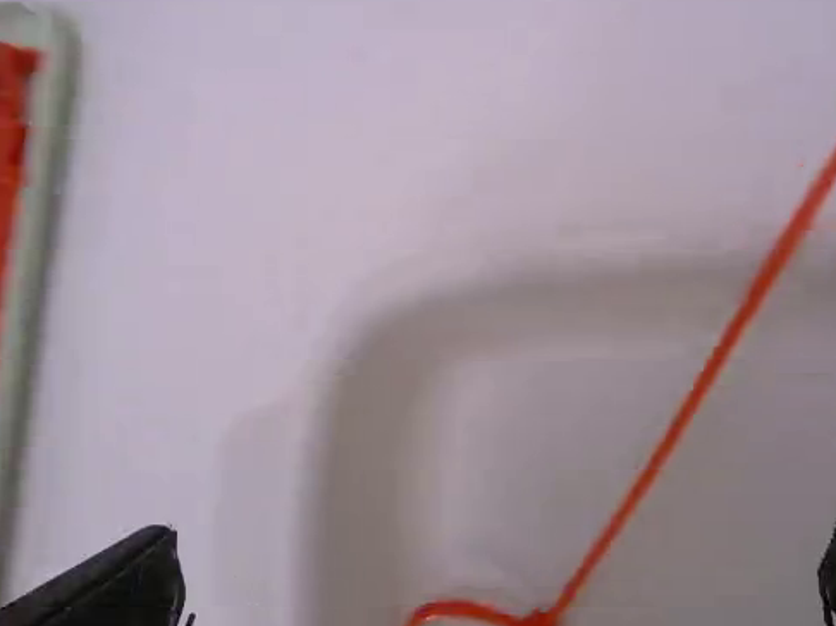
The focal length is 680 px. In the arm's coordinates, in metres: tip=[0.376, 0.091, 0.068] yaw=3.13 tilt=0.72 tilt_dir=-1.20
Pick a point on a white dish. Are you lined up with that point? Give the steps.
White dish: at (348, 406)
Where the gripper would land if it went straight down: (620, 507)
Offset right in the picture ≈ -0.066 m
Offset up in the picture ≈ 0.028 m
Picture right, in the arm's axes = (cos(yaw), sin(yaw)) = (cos(3.13), sin(3.13)) = (-1.000, 0.012)
Picture up, in the arm's axes = (-sin(yaw), cos(yaw)) = (-0.012, -1.000)
Move = offset right * picture right + offset up * picture up = -0.066 * (-1.000, 0.012) + 0.028 * (-0.012, -1.000) = (0.066, -0.029) m
Goal = tip + move = (0.376, 0.091) + (0.066, -0.029) = (0.442, 0.062) m
Length of the move = sqrt(0.066^2 + (-0.029)^2) = 0.072 m
Lined up (within 0.02 m)? 0.072 >= 0.02, so no
